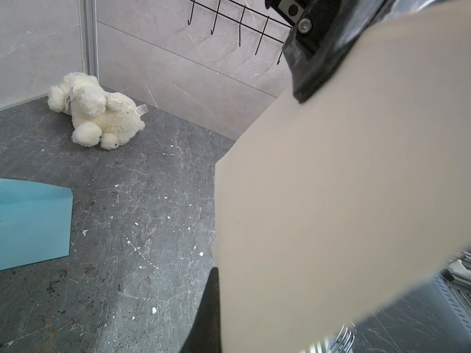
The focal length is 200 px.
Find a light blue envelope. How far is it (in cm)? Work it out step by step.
Pixel: (4, 219)
Edges: (6, 179), (6, 268)
Size in the image = 268 - 179 = 89 px
Real size: about 12.7 cm
Distance from the camera = focal length * real size / size in the image = 200 * 12.7 / 89 = 28.5 cm
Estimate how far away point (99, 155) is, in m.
0.470
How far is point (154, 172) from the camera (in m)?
0.490
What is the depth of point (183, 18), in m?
0.629
